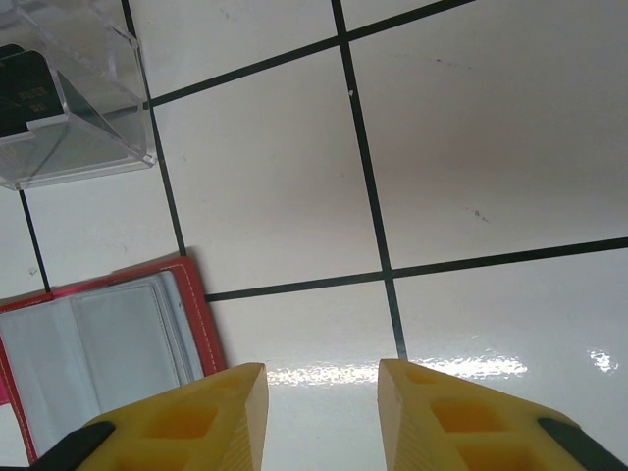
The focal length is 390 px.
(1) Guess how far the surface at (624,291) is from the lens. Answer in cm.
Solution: 14.2
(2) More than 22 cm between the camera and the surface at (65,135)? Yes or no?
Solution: no
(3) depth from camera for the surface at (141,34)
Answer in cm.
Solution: 18.5
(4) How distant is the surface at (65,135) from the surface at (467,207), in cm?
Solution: 17.0
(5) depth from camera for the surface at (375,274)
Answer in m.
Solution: 0.169
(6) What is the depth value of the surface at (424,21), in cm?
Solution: 14.9
